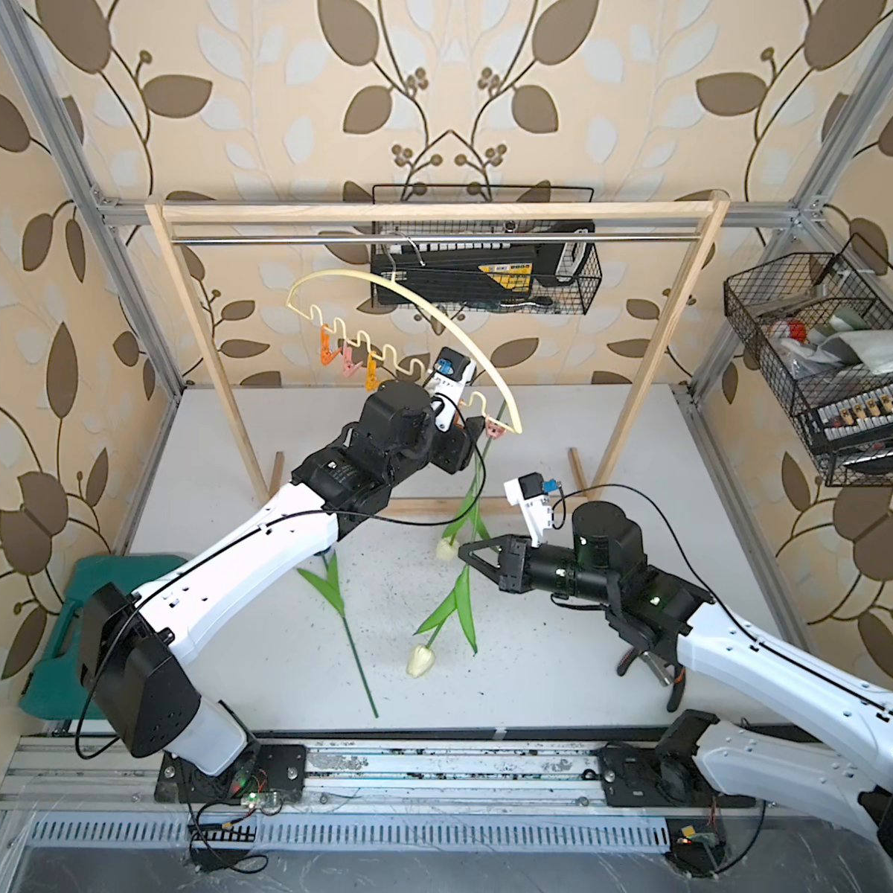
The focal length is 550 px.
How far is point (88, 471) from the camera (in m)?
0.96
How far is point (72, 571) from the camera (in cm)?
90.0
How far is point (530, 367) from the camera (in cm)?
122.1
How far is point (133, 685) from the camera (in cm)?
40.9
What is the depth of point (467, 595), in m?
0.72
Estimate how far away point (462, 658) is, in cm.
86.1
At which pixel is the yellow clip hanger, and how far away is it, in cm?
(332, 333), 79.6 cm
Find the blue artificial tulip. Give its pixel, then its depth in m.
(329, 583), 0.925 m
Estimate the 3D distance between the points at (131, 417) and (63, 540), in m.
0.28
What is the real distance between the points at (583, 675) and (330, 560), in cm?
44.8
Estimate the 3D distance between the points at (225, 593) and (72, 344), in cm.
67.2
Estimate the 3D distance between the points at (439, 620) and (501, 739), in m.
0.23
